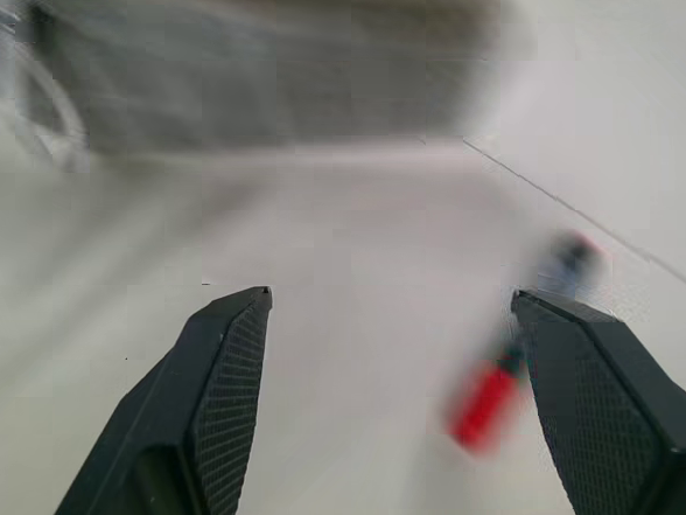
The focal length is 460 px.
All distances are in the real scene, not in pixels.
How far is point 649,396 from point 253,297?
6.7 centimetres

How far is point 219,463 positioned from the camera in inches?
2.59

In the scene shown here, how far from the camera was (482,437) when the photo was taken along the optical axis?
0.168m

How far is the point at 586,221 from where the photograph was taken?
0.246 meters

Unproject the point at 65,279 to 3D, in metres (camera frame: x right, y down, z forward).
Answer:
(-0.118, 0.009, 0.195)

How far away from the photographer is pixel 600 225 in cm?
24.4

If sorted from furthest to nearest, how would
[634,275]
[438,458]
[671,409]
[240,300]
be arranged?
[634,275] > [438,458] > [240,300] > [671,409]

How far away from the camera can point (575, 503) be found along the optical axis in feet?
0.238

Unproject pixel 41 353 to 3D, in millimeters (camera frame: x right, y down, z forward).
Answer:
(-116, 37, 174)

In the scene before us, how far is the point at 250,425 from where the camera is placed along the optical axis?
0.267 ft

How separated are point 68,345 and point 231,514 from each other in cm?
13.9

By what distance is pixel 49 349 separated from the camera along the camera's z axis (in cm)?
17.5

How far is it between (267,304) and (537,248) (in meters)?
0.175

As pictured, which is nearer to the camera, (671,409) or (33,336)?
(671,409)

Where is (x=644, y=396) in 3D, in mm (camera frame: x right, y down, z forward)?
(41, 19, 61)

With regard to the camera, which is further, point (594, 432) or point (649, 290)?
point (649, 290)

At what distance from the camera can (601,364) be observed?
0.067 m

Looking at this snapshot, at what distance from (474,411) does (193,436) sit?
5.58 inches

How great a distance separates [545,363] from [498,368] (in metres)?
0.107

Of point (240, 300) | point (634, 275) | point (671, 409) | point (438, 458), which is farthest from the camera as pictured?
point (634, 275)

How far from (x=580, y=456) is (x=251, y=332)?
5.9 centimetres

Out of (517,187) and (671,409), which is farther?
(517,187)

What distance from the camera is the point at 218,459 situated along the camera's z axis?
0.065m
